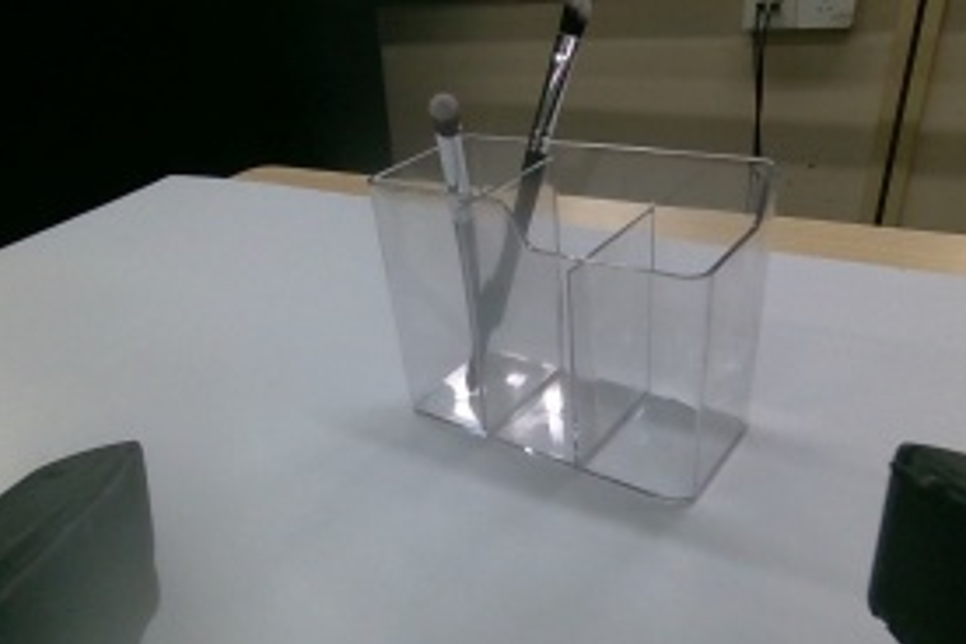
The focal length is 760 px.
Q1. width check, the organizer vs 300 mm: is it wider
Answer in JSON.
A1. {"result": false}

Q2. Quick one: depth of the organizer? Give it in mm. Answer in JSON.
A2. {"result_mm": 233}

